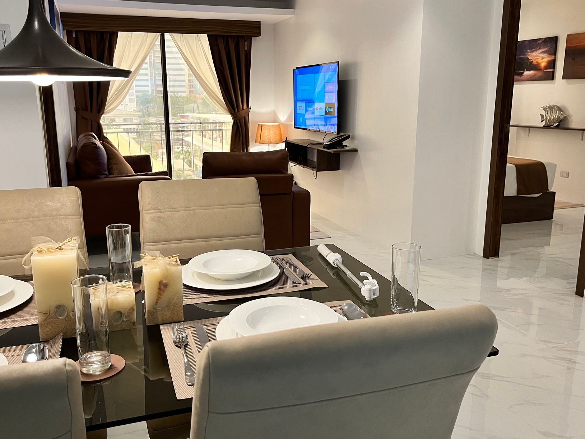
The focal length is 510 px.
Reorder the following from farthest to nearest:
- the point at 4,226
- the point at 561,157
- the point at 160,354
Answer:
the point at 561,157 → the point at 4,226 → the point at 160,354

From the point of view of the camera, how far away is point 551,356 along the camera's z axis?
258 cm

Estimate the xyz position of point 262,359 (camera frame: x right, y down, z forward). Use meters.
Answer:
(-0.04, 0.18, 0.68)

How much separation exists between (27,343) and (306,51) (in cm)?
521

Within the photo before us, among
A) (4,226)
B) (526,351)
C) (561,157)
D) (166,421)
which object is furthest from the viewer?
(561,157)

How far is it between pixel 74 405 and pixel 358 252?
371 cm

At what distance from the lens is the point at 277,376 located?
0.70 m

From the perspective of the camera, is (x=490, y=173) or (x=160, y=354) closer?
(x=160, y=354)

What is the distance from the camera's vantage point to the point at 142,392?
963 millimetres

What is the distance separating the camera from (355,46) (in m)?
4.62

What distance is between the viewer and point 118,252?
1.40 meters

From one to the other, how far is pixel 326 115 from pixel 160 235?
337cm

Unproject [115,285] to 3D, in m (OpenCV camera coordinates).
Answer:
(-0.43, 0.16, 1.22)

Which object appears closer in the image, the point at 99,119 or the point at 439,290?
the point at 439,290

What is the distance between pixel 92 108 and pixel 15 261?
5.17 m

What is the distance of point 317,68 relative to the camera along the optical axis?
17.0 feet

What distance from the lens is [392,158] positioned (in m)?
4.21

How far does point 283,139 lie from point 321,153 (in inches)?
75.0

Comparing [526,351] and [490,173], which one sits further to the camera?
[490,173]

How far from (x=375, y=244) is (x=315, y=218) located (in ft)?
4.00

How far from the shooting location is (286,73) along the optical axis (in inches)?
259

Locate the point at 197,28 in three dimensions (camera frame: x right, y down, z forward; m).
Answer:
(-1.21, -2.42, 6.40)

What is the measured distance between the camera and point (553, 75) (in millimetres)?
6423
